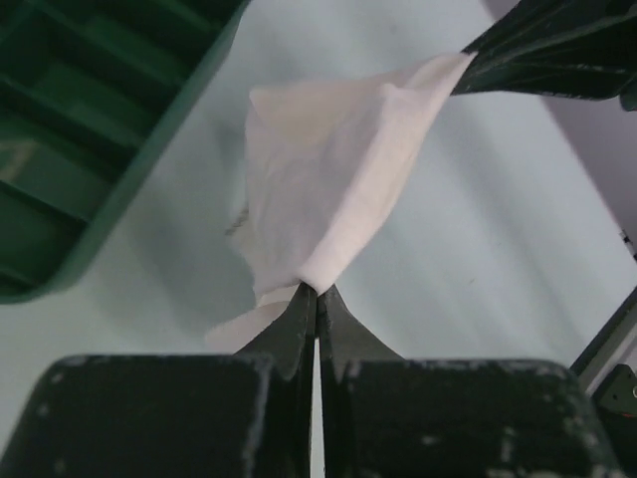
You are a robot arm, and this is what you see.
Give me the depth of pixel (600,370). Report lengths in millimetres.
approx. 476 mm
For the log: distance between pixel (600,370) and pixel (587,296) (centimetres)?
approx. 9.3 cm
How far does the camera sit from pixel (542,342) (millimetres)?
approx. 453 mm
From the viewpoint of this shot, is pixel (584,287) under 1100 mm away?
yes
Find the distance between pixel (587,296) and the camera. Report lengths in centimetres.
approx. 49.6 cm
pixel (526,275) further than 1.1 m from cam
no
